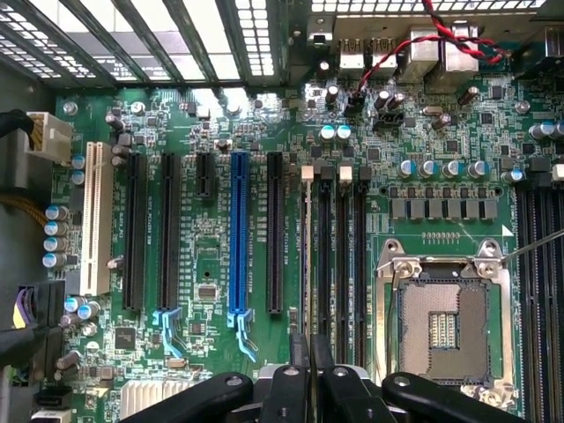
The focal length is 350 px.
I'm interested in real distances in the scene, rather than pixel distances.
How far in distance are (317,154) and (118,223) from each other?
12.5cm

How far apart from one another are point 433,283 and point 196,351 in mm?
141

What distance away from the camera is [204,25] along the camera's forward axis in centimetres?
15.2

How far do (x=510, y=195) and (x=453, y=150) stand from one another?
42 millimetres

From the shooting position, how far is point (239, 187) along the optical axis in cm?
19.9

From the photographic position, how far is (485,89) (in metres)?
0.205

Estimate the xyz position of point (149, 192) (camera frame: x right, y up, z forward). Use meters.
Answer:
(-0.078, 0.014, 0.206)

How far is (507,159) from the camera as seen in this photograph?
20.1cm

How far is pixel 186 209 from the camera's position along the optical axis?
205 millimetres

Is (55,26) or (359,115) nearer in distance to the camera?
(55,26)

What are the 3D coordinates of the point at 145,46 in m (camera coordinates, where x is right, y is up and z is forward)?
(-0.066, 0.082, 0.167)

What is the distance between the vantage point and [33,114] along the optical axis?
18.6cm

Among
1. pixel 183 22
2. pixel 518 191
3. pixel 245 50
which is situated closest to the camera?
pixel 183 22

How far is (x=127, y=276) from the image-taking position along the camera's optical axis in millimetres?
195

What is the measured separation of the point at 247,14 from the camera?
142mm

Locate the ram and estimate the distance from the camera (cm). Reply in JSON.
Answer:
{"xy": [306, 264], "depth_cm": 19.9}

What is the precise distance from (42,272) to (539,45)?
30.6cm

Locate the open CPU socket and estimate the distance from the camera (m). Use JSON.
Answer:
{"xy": [441, 327], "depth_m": 0.195}

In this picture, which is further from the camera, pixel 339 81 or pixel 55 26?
pixel 339 81
